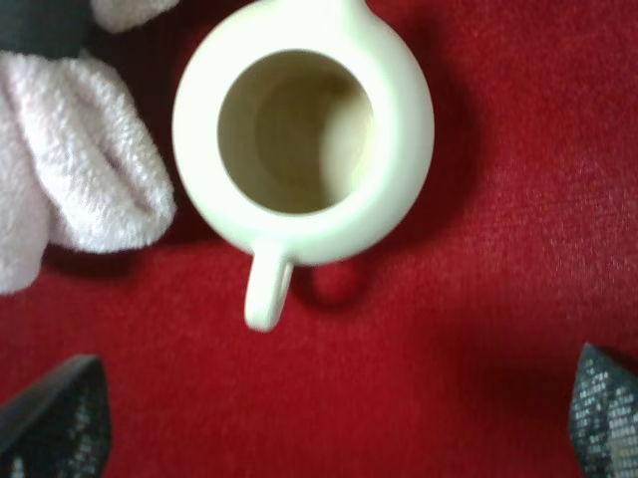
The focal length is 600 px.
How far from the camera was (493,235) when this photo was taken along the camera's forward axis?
0.782ft

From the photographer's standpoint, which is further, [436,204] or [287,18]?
[436,204]

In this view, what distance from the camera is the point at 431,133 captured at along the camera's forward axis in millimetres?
193

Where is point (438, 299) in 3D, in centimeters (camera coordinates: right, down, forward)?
(4.9, 2.3, 24.4)

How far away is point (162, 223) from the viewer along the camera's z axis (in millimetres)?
214

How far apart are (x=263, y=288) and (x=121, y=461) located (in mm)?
130

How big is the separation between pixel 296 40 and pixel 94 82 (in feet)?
0.234

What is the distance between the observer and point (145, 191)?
20.8 cm

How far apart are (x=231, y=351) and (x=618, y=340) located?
0.157 meters

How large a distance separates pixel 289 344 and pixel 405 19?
0.446 ft

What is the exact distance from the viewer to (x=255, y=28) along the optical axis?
177mm

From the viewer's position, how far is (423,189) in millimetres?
237

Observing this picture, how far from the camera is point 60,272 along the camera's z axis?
0.252 meters

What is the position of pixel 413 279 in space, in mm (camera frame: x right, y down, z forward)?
(39, 15, 243)

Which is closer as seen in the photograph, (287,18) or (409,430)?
(287,18)

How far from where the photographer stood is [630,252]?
236 millimetres

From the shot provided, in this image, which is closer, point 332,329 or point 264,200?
point 264,200

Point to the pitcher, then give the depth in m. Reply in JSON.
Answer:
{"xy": [399, 130], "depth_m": 0.179}
